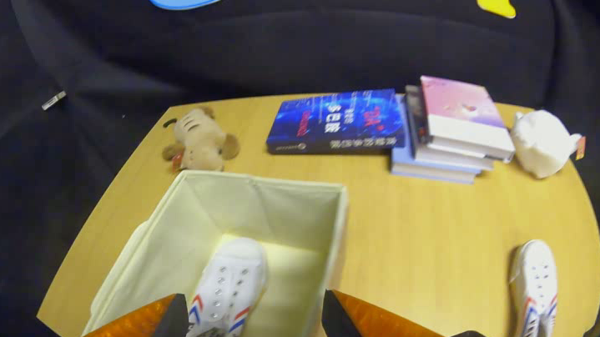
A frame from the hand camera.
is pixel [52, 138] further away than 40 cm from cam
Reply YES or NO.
YES

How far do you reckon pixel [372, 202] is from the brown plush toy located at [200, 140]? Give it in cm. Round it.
Best guess: 36 cm.

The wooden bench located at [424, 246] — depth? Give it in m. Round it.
Roughly 0.37 m.

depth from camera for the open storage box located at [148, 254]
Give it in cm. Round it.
It's about 25 cm away.

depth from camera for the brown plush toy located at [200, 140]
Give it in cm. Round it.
Its depth is about 54 cm.

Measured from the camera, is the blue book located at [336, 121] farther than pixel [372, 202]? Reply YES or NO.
YES

